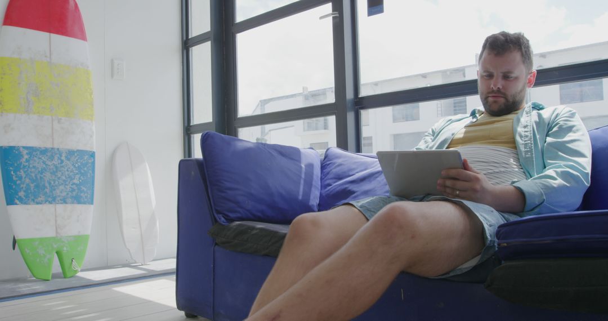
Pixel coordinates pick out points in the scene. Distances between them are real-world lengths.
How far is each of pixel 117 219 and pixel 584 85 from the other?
306 centimetres

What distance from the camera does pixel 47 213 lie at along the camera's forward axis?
2.88m

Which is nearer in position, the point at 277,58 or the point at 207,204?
the point at 207,204

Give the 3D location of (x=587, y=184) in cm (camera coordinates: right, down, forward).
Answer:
(74, 6, 124)

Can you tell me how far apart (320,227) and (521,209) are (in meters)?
0.52

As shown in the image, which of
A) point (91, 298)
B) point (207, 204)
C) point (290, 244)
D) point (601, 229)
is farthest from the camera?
point (91, 298)

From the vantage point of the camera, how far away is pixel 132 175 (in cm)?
355

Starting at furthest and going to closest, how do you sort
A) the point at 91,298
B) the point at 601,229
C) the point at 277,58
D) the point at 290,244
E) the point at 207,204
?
the point at 277,58 → the point at 91,298 → the point at 207,204 → the point at 290,244 → the point at 601,229

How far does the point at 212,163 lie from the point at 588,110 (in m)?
1.65

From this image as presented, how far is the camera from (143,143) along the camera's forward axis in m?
3.76

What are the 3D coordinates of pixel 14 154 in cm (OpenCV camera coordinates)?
(-172, -4, 283)

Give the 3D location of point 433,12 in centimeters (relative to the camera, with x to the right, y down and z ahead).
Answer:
(72, -82, 264)

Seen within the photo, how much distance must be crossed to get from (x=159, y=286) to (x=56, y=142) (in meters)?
1.15

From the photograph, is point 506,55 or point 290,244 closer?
point 290,244

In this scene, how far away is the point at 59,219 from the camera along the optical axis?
2.92 meters

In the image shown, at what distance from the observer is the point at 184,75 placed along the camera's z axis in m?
4.08

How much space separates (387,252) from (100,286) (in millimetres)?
2232

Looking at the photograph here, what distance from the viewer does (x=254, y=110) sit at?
367 centimetres

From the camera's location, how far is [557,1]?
7.27 ft

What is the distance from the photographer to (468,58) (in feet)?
8.20

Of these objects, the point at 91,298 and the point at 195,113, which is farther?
the point at 195,113

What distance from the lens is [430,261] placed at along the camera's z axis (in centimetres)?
100

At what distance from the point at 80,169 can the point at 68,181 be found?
0.37ft
